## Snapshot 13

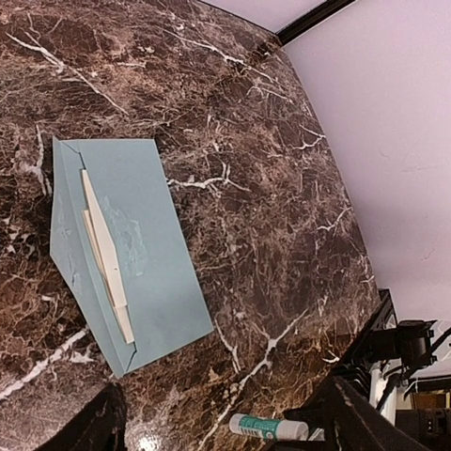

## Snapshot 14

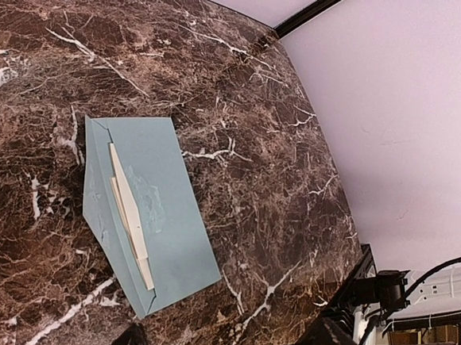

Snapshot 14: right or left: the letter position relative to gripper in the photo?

left

